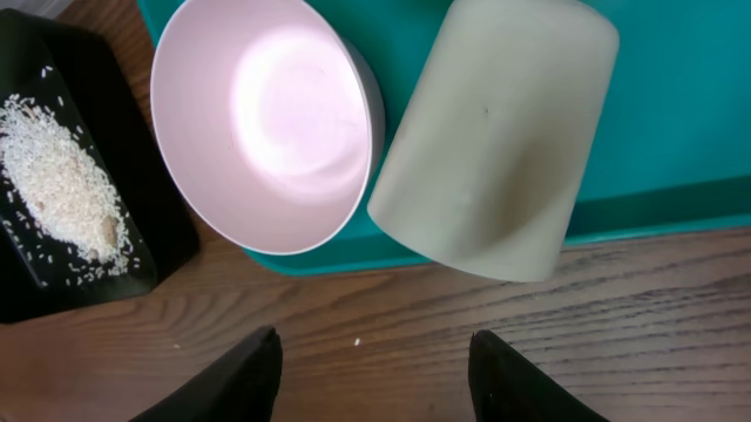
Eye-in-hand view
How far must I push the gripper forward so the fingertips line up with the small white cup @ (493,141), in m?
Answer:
Approx. 0.044 m.
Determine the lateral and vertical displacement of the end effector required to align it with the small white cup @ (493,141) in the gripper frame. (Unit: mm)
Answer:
Move the gripper 37 mm to the right and 40 mm up.
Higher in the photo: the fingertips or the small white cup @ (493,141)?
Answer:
In the photo, the small white cup @ (493,141) appears higher than the fingertips.
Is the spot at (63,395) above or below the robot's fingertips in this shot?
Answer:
The spot at (63,395) appears below the robot's fingertips in the shot.
